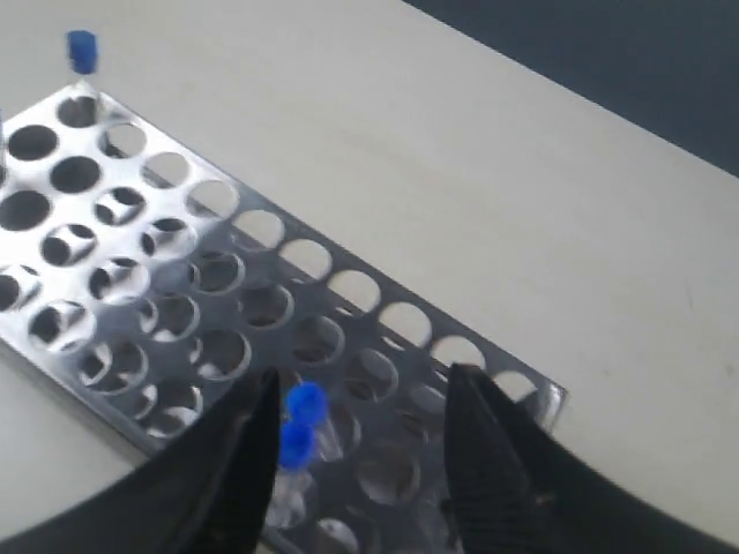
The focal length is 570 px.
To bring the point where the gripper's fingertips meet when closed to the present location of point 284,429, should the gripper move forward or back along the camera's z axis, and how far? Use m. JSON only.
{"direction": "forward", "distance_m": 0.050}

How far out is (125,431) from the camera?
0.20 m

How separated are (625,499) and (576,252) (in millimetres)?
331

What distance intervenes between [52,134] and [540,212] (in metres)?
0.30

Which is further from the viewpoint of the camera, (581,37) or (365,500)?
(581,37)

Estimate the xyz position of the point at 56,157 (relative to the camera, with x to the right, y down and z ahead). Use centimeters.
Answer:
(-13.5, -4.1, 24.8)

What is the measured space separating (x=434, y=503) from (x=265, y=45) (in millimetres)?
362

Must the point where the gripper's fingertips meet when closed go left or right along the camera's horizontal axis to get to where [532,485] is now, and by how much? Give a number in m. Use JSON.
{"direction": "right", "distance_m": 0.022}

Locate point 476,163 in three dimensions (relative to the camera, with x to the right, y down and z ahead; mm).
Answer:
(78, -65, 413)

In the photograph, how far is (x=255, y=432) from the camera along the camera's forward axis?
9.4 centimetres

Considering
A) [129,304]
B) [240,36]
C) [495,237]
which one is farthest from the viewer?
[240,36]

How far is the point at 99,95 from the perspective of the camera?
26.9 cm

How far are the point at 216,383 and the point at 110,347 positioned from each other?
4.1 centimetres

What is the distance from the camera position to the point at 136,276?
0.23 metres

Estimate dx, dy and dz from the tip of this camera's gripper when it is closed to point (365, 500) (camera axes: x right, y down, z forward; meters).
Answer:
(0.000, 0.054, 0.078)

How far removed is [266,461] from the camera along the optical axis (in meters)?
0.10

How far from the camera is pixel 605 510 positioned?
0.07 meters

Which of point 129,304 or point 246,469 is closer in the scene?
point 246,469

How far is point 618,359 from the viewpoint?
344 mm

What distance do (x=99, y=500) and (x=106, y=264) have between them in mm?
176

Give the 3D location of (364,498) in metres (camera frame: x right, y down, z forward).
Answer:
(-0.001, 0.085, 0.199)

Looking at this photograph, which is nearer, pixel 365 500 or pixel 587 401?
pixel 365 500

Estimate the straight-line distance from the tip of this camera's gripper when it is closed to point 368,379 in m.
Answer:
0.10

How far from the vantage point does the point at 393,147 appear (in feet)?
1.34

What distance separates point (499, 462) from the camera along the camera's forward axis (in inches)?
3.32

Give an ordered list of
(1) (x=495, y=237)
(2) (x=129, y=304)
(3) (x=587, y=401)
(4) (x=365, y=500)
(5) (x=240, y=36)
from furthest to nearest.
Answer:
(5) (x=240, y=36) → (1) (x=495, y=237) → (3) (x=587, y=401) → (2) (x=129, y=304) → (4) (x=365, y=500)
